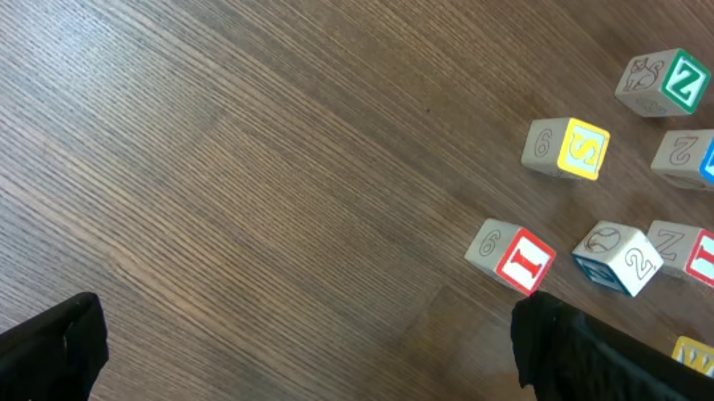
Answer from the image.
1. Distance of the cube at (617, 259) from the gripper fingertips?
~23.8 cm
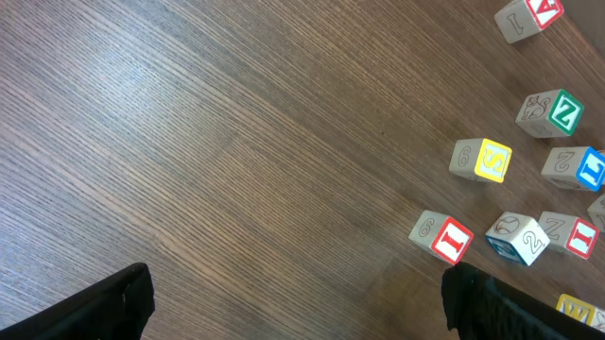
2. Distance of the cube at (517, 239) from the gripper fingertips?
~23.9 cm
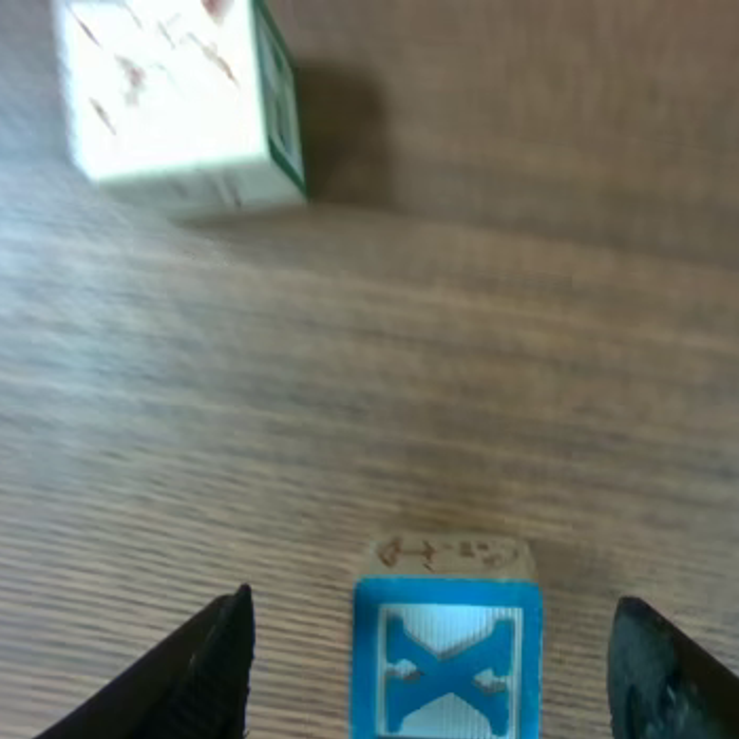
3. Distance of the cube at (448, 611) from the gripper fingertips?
~0.9 cm
